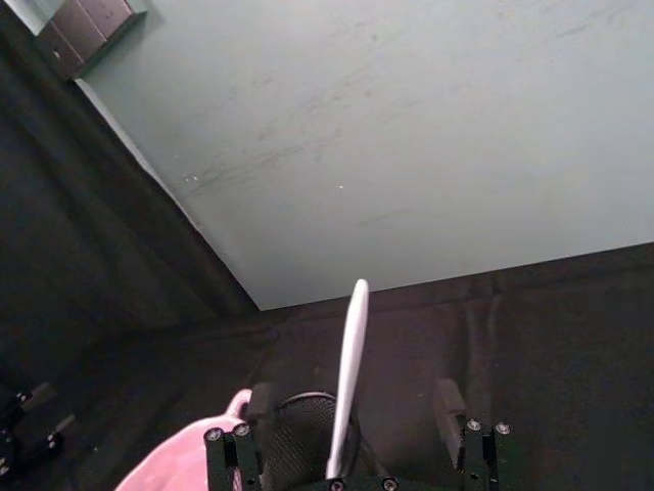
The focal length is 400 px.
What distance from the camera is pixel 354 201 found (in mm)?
799

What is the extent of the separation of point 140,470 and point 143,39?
28.54 inches

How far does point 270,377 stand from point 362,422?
151 millimetres

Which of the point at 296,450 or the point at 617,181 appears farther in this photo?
the point at 617,181

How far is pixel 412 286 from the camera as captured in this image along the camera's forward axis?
0.475 m

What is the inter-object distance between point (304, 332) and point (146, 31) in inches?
24.72

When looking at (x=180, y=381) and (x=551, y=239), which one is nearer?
(x=180, y=381)

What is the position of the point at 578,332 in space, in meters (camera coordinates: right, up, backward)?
(0.204, -0.070, -0.323)

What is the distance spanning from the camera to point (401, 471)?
0.307 m

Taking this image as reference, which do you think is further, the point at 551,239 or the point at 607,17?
the point at 551,239

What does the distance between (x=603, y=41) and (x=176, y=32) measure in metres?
0.670

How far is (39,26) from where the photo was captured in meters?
0.775

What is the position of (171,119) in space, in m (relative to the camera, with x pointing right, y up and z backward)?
(-0.323, 0.265, -0.835)

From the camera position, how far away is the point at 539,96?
58.2cm

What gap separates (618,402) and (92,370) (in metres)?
0.830

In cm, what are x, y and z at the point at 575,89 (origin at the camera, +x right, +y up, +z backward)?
(35.2, 22.1, -56.2)

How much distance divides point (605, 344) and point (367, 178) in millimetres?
516

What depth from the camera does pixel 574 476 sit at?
0.250 m

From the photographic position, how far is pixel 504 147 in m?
0.642

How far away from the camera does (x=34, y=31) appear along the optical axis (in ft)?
2.546

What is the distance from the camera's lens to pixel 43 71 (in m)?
0.798

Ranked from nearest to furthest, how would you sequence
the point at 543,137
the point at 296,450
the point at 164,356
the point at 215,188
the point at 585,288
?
the point at 296,450 → the point at 585,288 → the point at 543,137 → the point at 164,356 → the point at 215,188

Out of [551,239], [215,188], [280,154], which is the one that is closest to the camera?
[551,239]
